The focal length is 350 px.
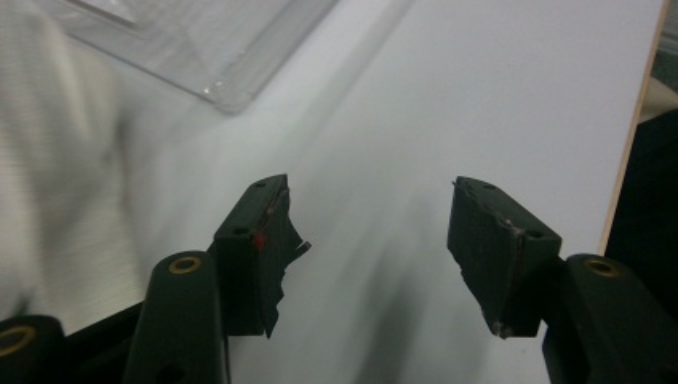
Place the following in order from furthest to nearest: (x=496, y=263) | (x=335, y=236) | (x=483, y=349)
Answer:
(x=335, y=236) > (x=483, y=349) > (x=496, y=263)

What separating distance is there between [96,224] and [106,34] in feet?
0.430

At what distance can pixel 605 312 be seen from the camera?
5.7 centimetres

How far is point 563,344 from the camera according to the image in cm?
6.6

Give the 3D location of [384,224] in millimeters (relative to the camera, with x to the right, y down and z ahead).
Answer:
(19, 14, 146)

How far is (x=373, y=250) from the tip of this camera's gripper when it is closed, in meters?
0.032

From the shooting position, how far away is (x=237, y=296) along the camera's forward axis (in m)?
0.075

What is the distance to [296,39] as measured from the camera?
198 millimetres

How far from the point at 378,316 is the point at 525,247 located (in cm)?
7.3

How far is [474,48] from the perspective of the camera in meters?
0.186

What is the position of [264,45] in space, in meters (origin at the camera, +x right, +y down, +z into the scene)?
(-0.042, -0.084, 0.197)

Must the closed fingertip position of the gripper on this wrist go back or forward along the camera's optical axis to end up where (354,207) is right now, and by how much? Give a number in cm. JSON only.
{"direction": "forward", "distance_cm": 3.7}

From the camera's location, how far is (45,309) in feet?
0.448

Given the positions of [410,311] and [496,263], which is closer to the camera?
[496,263]

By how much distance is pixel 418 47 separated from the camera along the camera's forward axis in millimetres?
189

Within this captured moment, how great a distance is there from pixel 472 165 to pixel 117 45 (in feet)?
0.697

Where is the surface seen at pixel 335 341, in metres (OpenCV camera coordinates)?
(-0.002, 0.055, 0.127)

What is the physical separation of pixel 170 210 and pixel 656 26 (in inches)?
10.51

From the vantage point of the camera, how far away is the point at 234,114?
17.7 centimetres

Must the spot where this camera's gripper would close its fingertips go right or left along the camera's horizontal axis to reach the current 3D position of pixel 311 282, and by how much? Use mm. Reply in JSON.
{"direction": "left", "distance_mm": 21}

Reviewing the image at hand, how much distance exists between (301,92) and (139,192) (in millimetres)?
92

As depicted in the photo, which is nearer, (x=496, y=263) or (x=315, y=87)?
(x=496, y=263)

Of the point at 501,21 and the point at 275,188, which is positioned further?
the point at 501,21

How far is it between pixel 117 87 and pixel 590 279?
22.1cm

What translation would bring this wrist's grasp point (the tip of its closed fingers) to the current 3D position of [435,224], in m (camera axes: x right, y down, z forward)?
(0.030, 0.006, 0.030)

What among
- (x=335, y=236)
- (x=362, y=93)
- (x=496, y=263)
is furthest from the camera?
(x=362, y=93)

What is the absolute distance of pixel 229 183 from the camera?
160mm
